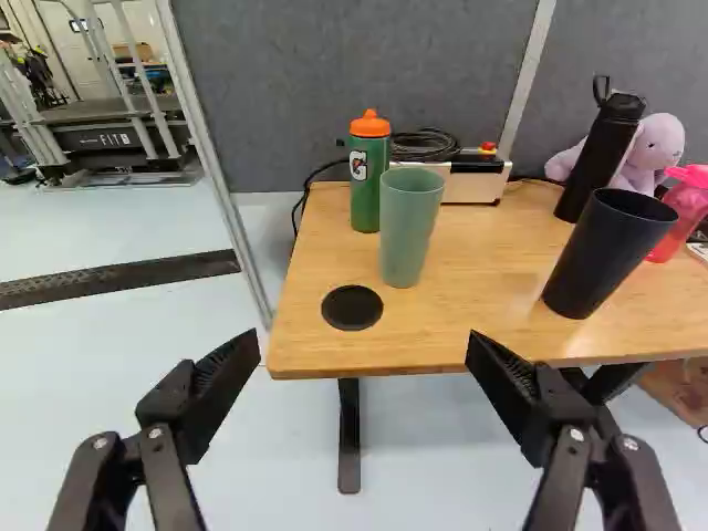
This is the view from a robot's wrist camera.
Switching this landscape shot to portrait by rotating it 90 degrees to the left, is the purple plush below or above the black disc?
above
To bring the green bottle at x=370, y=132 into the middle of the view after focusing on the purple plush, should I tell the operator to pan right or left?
left
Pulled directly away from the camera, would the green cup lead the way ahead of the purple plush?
no
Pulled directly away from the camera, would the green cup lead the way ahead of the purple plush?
no
